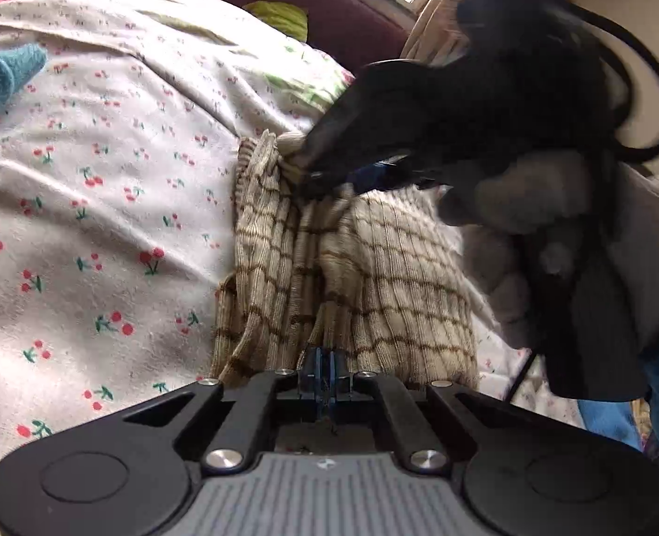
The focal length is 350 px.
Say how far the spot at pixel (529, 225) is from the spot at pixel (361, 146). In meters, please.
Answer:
0.081
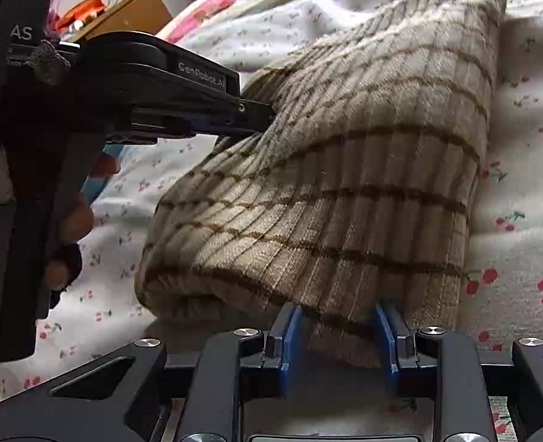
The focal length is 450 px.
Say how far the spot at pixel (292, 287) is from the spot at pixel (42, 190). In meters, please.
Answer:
0.116
